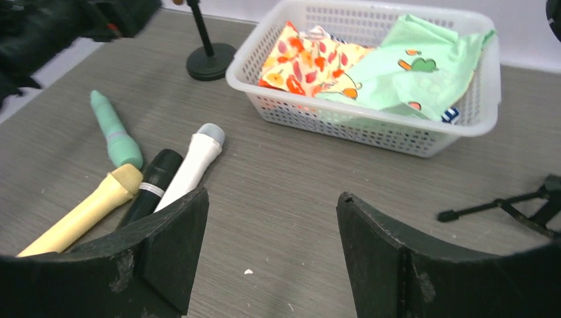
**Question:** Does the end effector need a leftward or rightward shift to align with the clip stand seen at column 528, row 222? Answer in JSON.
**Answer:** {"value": "right"}

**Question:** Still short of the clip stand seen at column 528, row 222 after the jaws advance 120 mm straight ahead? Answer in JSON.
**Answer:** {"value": false}

